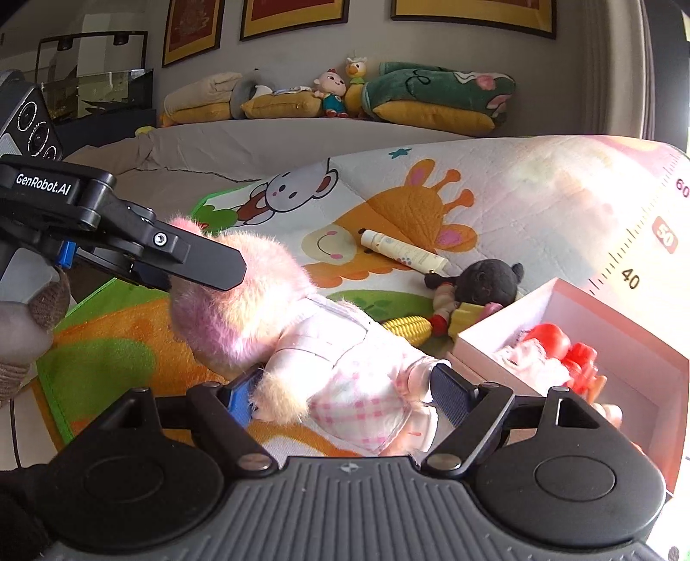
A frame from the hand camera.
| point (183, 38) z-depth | 58.7 inches |
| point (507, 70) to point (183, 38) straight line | 81.7 inches |
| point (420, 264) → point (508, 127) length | 37.2 inches |
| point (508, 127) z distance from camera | 39.1 inches |
